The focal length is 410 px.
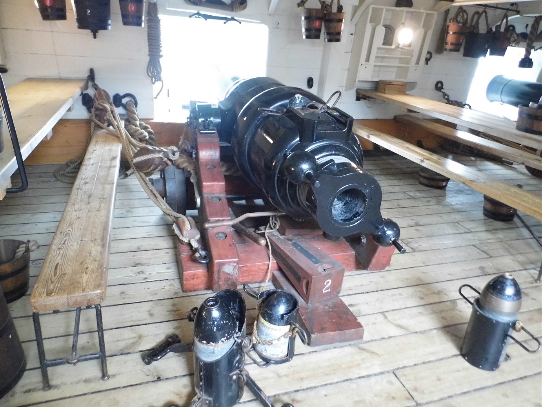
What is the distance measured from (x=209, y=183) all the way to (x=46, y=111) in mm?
1001

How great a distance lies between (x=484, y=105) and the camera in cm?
514

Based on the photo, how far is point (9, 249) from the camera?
1644mm

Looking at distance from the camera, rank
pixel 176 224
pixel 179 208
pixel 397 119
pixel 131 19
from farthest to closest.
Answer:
pixel 397 119, pixel 131 19, pixel 179 208, pixel 176 224

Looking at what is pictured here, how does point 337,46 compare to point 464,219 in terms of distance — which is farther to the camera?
point 337,46

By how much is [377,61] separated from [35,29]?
2.87 metres

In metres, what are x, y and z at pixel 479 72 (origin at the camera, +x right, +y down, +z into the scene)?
(2.52, -1.58, 4.97)

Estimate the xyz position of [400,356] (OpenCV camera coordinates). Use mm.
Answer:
(477, 567, 1519)

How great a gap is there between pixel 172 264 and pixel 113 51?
2013 millimetres

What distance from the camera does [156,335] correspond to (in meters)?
1.53

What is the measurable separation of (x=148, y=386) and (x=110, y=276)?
69 cm

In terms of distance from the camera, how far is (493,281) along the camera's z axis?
4.61 ft

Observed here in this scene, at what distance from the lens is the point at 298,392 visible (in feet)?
4.38

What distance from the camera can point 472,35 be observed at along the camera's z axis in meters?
3.96

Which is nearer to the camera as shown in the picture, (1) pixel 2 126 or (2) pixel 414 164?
(1) pixel 2 126

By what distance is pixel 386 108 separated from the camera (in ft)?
13.9

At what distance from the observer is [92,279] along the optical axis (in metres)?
1.18

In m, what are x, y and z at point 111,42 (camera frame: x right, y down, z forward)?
(-1.22, -1.23, 3.15)

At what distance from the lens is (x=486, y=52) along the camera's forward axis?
160 inches

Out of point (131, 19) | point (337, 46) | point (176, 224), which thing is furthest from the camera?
point (337, 46)

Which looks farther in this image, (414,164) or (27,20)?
(414,164)

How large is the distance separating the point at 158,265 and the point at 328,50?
2512 mm

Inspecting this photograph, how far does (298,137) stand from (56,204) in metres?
1.76
